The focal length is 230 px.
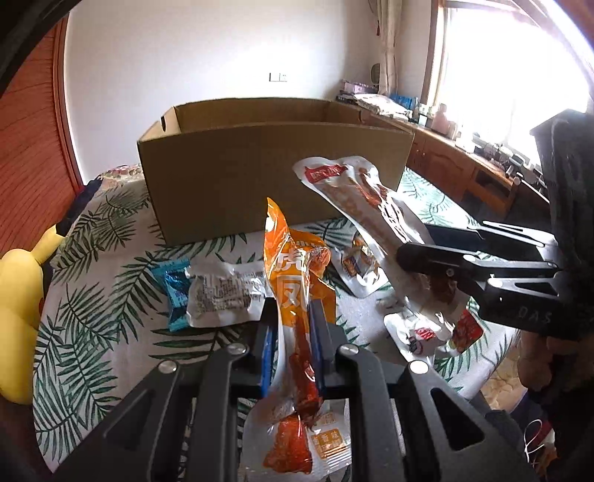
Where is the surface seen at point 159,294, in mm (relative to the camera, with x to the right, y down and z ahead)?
(-124, 45, 179)

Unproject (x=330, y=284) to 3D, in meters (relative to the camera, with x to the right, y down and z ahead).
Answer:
(0.032, 0.035, 0.208)

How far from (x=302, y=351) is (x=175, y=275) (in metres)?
0.129

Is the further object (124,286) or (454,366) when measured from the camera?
(124,286)

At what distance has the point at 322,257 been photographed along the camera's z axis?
0.505 feet

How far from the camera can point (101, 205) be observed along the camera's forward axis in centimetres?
27.7

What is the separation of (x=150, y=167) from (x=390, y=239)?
0.645ft

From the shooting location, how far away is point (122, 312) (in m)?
0.157

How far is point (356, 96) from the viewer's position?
155.4 centimetres

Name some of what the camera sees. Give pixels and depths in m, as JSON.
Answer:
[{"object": "open brown cardboard box", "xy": [274, 173], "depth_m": 0.210}, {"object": "narrow orange chicken-foot packet", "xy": [293, 281], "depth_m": 0.120}, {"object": "small blue foil wrapper", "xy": [175, 292], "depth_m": 0.165}]

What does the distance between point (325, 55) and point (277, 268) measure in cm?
230.0

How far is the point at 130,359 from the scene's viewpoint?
0.129 metres

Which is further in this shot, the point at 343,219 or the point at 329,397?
the point at 343,219

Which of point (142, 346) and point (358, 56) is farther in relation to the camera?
point (358, 56)

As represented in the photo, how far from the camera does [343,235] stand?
264 mm

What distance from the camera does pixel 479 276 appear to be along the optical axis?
0.282 ft

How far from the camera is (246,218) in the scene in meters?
0.236

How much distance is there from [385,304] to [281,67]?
6.904 feet
